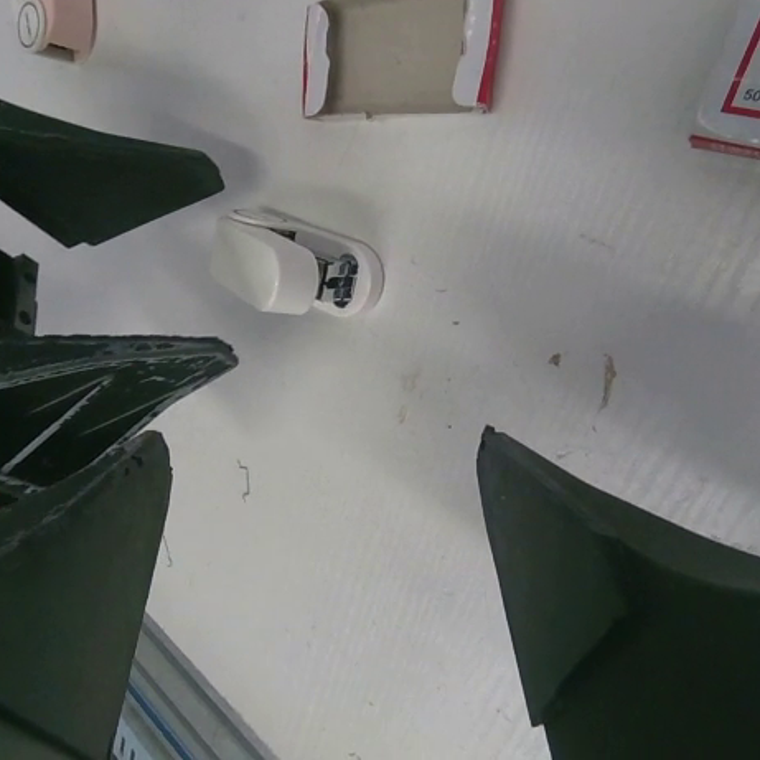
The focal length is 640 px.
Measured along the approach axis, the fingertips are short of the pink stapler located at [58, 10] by 9.8 in.
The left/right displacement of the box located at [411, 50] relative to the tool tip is 1.1 in right.
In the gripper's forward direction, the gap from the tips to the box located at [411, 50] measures 5.3 in.
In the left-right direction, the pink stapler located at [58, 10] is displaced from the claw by 5.2 in left.
